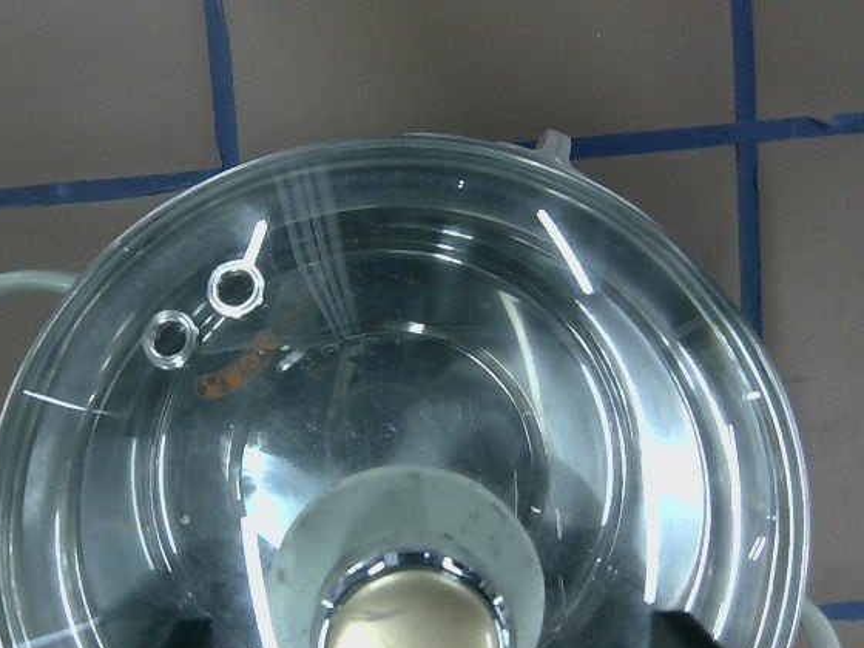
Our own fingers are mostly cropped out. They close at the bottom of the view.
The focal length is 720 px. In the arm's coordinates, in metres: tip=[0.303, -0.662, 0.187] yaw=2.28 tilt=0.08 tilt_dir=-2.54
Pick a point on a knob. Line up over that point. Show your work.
Knob: at (411, 637)
Spot straight below the gripper: (426, 628)
Error right in the picture ≈ -0.004 m
Error up in the picture ≈ 0.002 m
Picture right, in the arm's axes = (cos(yaw), sin(yaw)) = (cos(2.28), sin(2.28)) = (-0.651, 0.759)
Picture up, in the arm's axes = (-sin(yaw), cos(yaw)) = (-0.759, -0.651)
Move = error right × picture right + error up × picture up = -0.004 × (-0.651, 0.759) + 0.002 × (-0.759, -0.651) = (0.001, -0.004) m
New position = tip + move = (0.303, -0.662) + (0.001, -0.004) = (0.304, -0.666) m
Length of the move = √(0.001² + (-0.004)²) = 0.004 m
Already lined up (within 0.02 m)? 0.004 < 0.02, so yes
